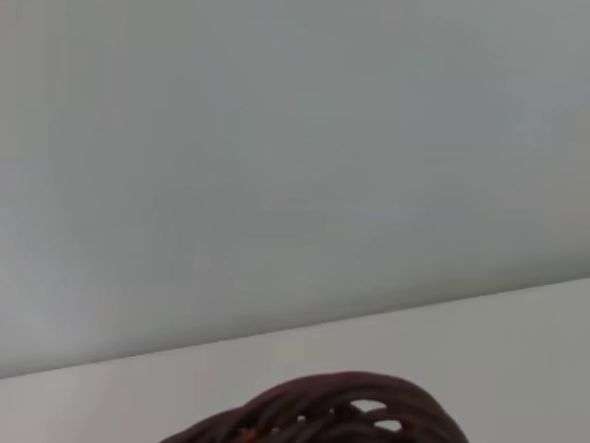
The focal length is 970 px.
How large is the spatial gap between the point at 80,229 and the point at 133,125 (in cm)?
7.7

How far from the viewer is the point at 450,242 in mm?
472

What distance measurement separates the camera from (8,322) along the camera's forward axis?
1.786ft

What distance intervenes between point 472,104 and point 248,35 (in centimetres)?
9.8

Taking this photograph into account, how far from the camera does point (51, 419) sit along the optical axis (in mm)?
524

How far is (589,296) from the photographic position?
44.1cm

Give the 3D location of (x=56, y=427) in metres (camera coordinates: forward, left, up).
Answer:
(0.516, 0.128, -0.111)

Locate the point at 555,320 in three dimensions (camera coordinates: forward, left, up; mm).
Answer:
(439, -119, -45)

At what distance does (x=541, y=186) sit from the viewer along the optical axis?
44.0 cm

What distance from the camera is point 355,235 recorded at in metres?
0.48

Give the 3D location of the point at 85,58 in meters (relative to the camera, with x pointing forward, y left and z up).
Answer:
(0.412, 0.087, 0.068)

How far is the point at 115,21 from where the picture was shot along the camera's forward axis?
0.40 metres

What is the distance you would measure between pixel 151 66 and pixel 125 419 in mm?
193

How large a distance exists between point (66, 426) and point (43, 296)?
7.1cm

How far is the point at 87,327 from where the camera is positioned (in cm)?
54.2

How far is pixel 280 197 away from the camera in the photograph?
462mm

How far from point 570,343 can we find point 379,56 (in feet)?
0.49

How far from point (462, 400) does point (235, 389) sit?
125 mm
